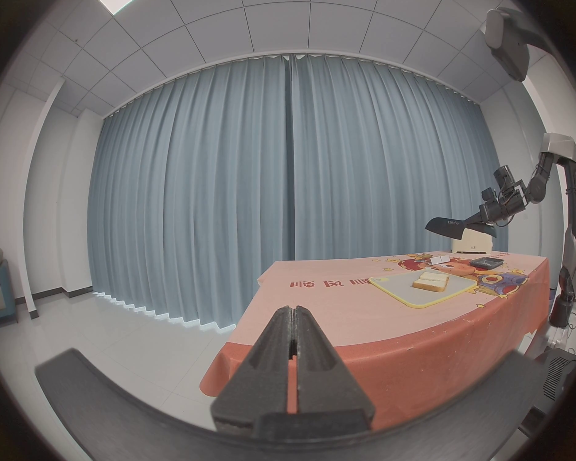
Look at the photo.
Q: What depth would a depth sensor at the camera report for point (286, 122)?
A: 121 cm.
Q: How far back from point (338, 306) is point (300, 113) along the optical axis?
A: 90 cm.
Q: What is the direct line distance between point (235, 135) and point (219, 293)?
A: 138 cm.
Q: Is point (332, 125) more remote from the camera than point (374, 288)?
A: Yes.
Q: Less than 300 cm from the camera: is that where point (219, 293) is?
A: Yes.
